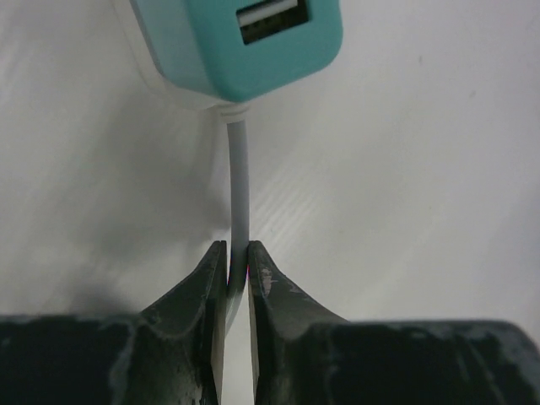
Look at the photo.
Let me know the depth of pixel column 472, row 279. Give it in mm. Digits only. 263
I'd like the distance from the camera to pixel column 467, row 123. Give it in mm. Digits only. 200
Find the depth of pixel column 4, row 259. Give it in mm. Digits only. 120
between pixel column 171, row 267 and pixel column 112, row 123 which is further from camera pixel column 171, row 267
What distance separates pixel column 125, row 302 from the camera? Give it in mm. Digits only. 147
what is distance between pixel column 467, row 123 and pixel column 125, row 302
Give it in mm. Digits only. 192
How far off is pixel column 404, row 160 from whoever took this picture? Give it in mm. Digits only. 189
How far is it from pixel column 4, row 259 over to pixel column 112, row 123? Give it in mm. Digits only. 61
